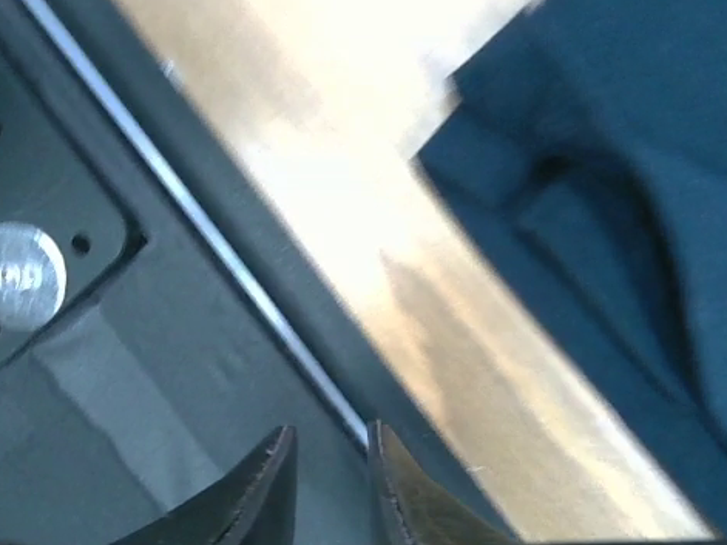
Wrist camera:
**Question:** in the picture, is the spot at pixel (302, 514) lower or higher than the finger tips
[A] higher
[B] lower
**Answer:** B

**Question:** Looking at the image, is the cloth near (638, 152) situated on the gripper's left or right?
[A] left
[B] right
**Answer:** B

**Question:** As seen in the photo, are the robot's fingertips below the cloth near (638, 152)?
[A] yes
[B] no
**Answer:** A

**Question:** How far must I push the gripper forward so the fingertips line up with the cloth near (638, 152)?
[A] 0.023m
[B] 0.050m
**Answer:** B

